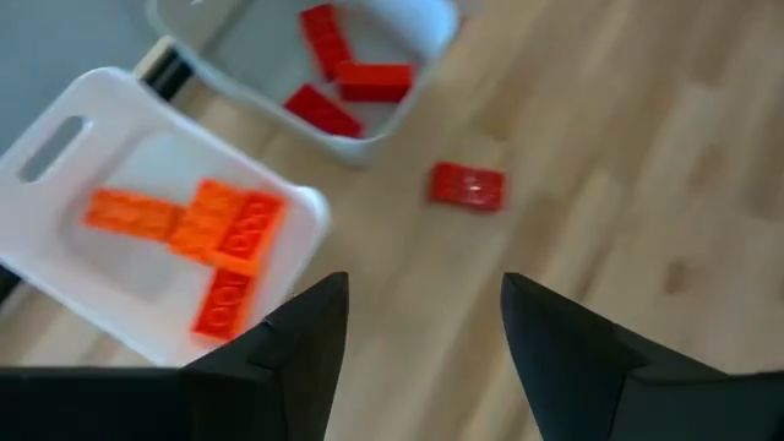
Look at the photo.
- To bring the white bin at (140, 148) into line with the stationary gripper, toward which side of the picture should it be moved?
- Right
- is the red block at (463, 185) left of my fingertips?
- No
